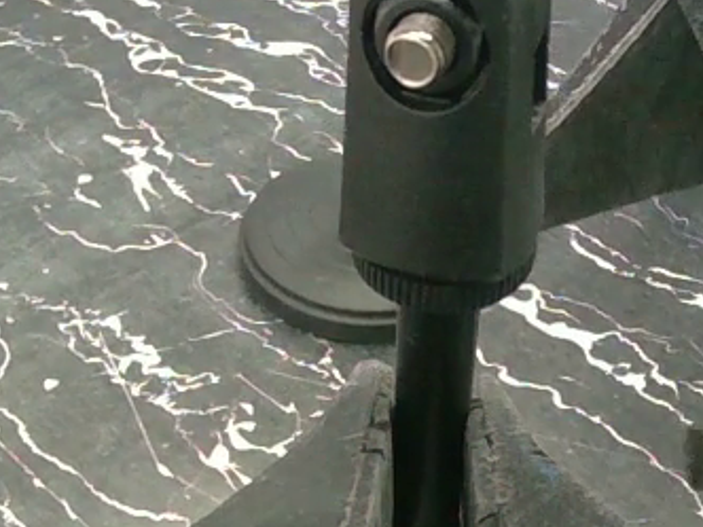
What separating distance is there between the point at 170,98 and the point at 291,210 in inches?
5.02

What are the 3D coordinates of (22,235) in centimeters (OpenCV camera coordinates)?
(-14.4, -1.2, 42.0)

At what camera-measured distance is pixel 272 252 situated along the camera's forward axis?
400 millimetres

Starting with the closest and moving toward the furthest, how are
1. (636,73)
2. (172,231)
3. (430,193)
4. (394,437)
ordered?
(430,193)
(394,437)
(636,73)
(172,231)

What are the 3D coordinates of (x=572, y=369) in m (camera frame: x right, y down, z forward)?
(0.093, 0.044, 0.377)

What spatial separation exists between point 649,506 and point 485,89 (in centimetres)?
28.1

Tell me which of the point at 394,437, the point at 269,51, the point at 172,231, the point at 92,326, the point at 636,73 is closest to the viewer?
the point at 394,437

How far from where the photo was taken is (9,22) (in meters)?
0.552

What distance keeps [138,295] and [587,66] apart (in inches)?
10.55

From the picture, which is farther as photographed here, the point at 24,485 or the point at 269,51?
the point at 269,51

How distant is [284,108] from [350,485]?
42.6 cm

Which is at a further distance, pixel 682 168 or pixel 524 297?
pixel 524 297

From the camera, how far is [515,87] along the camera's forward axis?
89 mm

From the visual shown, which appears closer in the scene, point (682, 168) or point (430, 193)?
point (430, 193)

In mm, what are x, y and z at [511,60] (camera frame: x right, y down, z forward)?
(16, -20, 87)

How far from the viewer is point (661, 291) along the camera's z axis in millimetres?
413

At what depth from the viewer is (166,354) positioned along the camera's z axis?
37.3 cm

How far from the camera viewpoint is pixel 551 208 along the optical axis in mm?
181

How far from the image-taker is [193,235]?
1.397ft

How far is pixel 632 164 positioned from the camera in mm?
182

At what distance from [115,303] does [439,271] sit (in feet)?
1.030

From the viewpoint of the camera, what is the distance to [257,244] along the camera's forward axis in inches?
15.95

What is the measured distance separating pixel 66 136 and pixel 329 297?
17.9cm
